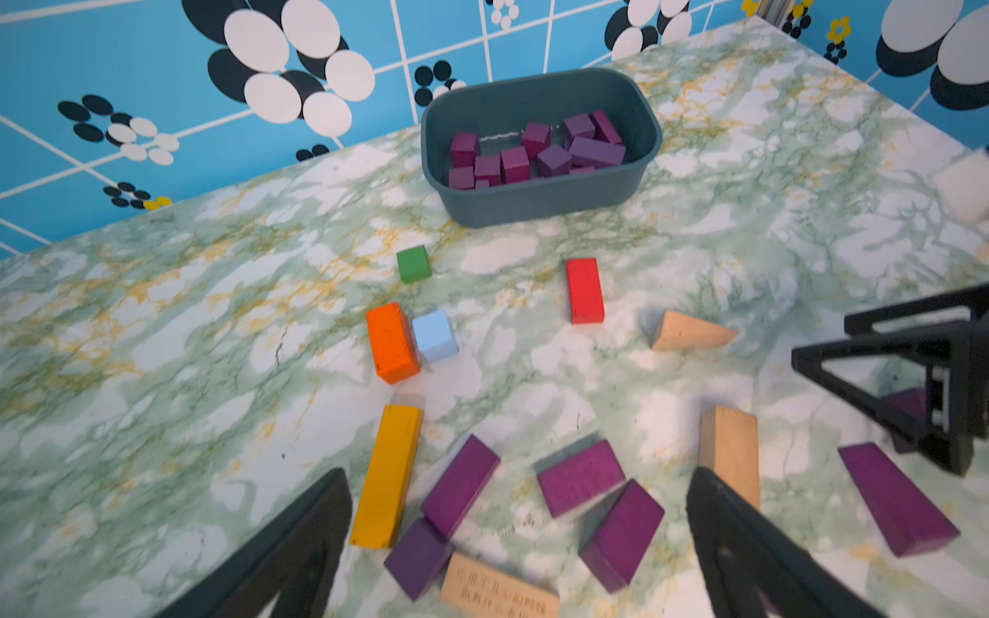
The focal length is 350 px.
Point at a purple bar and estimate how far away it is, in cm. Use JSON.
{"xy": [589, 475], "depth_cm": 25.6}
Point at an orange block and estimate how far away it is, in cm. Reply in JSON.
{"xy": [393, 344], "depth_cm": 29.7}
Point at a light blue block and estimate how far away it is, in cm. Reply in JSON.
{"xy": [430, 327], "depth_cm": 30.2}
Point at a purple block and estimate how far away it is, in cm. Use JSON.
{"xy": [918, 531], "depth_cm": 22.0}
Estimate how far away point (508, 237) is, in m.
0.38
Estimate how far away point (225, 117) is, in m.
0.41
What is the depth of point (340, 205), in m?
0.42
